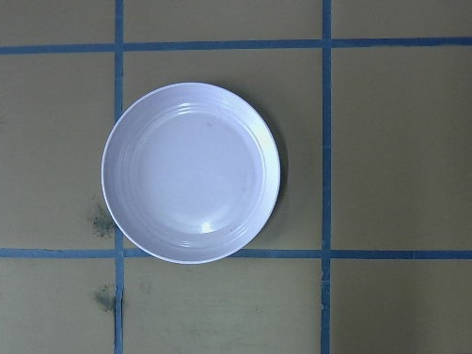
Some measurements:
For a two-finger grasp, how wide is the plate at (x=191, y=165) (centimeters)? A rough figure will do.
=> 19 centimeters
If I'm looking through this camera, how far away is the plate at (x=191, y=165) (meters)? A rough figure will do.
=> 0.49 meters
